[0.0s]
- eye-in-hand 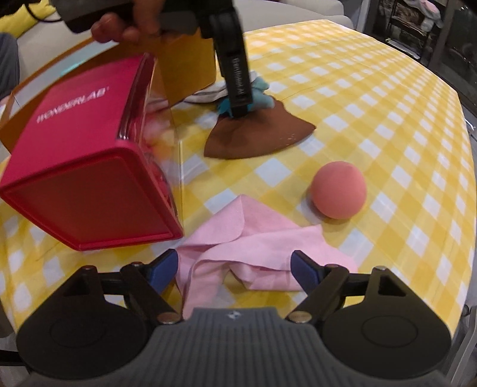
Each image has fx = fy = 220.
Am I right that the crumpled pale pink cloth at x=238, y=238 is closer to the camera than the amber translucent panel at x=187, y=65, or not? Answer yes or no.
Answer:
Yes
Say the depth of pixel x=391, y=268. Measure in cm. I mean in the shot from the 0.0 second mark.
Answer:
16.7 cm
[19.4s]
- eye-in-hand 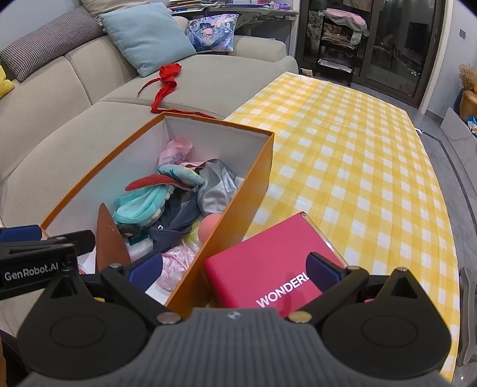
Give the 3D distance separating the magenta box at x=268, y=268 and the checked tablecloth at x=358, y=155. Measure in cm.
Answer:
44.1 cm
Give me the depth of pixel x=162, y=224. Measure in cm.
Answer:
31.8 cm
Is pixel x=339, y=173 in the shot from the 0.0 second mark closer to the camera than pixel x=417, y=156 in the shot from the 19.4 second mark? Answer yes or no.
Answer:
Yes
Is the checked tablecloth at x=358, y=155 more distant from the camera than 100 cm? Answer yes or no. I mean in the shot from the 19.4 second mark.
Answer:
No
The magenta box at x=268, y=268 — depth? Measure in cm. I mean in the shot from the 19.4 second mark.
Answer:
18.8 cm
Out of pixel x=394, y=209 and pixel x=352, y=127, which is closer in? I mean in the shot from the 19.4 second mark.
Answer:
Pixel x=394, y=209
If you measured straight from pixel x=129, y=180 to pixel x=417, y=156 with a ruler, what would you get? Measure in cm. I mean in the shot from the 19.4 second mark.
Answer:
76.8 cm
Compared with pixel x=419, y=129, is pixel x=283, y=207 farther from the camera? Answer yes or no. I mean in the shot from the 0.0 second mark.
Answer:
No
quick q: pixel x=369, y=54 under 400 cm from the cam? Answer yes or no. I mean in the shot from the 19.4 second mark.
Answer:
Yes
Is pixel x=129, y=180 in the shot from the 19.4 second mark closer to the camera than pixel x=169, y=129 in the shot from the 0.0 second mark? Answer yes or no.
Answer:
No
